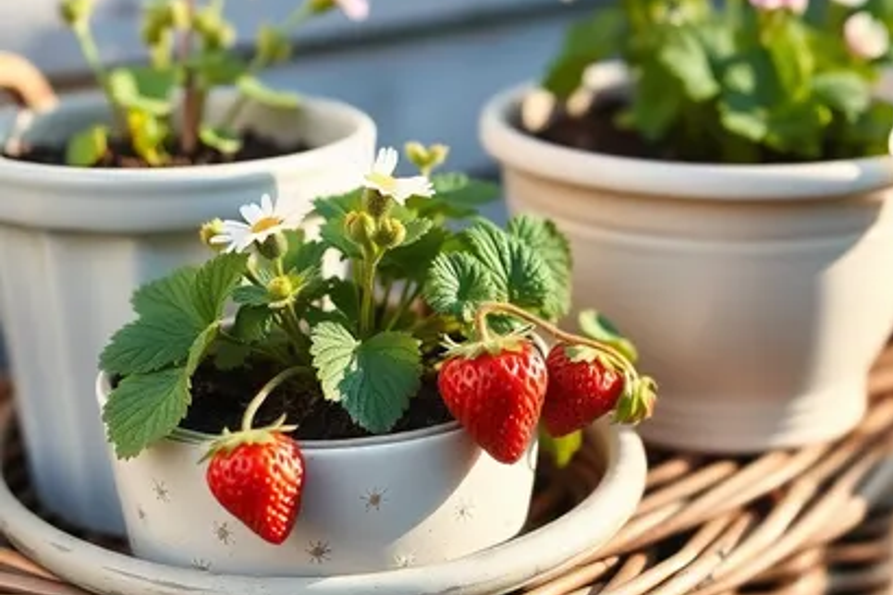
A grasp on the ripe red strawberry at [497, 395] requires a jaw opening of about 3.1 cm.
Judging from the image, the white ceramic pot at [730, 280] is about 16.8 cm long.
The estimated distance from the white ceramic pot at [730, 280] to the strawberry stem at [552, 332] is 12.7 cm.
From the viewpoint of this photo, the white ceramic pot at [730, 280] is 90.2 cm away.
From where the picture was taken, the strawberry stem at [552, 332] is about 79.5 cm away.
